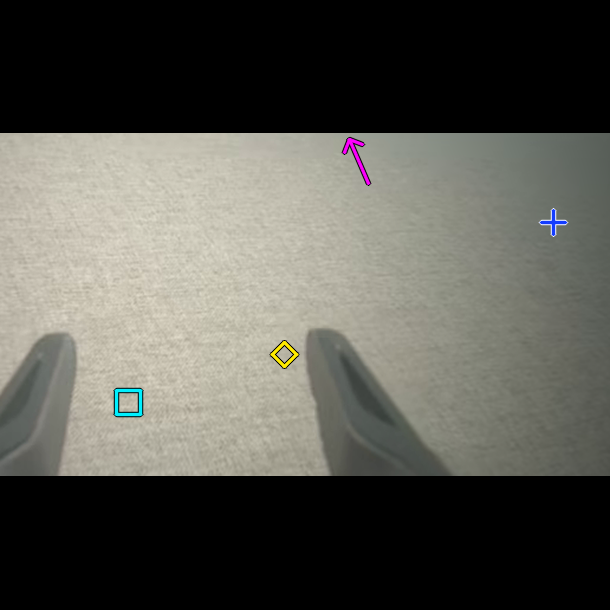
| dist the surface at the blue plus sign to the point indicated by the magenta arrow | 0.13 meters |
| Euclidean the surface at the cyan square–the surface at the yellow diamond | 0.05 meters |
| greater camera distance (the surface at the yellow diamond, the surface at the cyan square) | the surface at the yellow diamond |
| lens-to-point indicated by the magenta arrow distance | 0.37 meters |
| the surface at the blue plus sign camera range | 0.37 meters |
